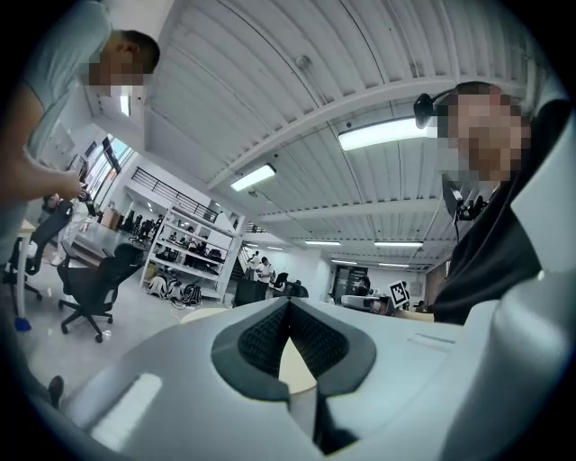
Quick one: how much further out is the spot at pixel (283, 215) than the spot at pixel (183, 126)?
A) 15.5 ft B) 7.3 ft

B

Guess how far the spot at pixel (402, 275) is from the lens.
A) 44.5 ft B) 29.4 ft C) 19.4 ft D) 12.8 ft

D

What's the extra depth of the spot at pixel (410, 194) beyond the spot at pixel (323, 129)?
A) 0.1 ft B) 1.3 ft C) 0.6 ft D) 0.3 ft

B

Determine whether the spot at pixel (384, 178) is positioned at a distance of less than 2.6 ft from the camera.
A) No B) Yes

A

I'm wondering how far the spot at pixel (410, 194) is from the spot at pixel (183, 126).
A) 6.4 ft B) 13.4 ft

B

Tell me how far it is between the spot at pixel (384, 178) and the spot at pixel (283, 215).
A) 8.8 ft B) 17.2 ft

A

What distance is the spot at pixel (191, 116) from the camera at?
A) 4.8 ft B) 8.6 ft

A

